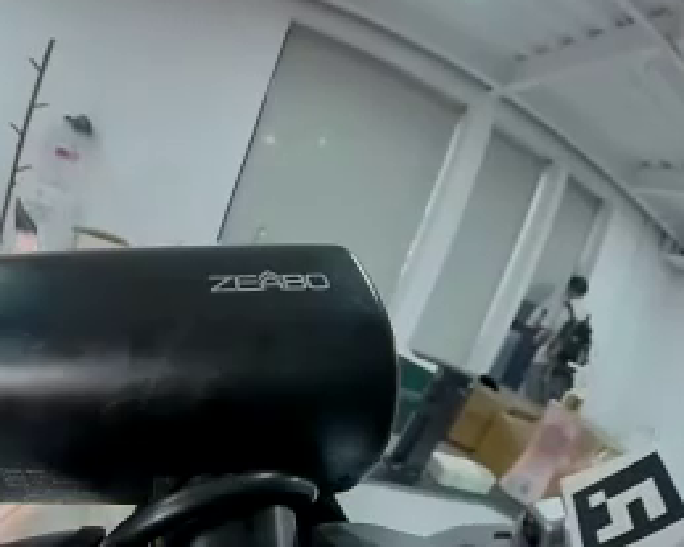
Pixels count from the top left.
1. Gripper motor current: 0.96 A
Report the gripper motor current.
0.96 A
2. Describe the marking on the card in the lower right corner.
It has a bold, blocky black-and-white geometric pattern with a white border.
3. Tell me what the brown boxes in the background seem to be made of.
They seem to be made of cardboard.
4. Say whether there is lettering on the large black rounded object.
Yes, there is.
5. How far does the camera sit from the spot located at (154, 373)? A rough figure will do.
Approximately 7 centimetres.
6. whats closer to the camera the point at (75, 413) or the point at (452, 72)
The point at (75, 413).
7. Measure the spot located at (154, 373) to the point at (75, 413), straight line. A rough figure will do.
Approximately 2 centimetres.
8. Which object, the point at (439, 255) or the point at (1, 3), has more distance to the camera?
The point at (439, 255).
